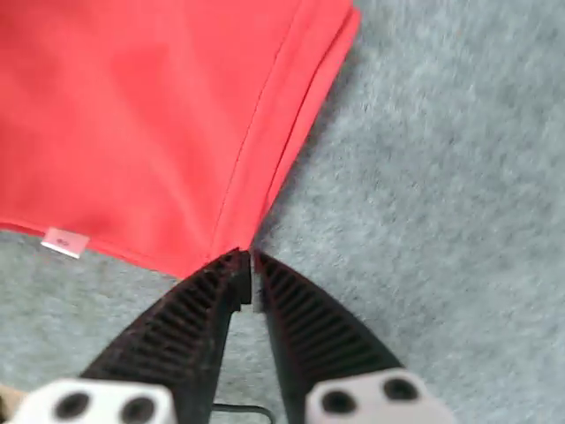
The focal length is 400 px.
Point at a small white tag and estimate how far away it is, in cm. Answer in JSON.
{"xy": [65, 241], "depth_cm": 19.7}
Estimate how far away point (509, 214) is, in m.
0.224
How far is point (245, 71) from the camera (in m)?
0.180
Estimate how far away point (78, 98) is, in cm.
18.2
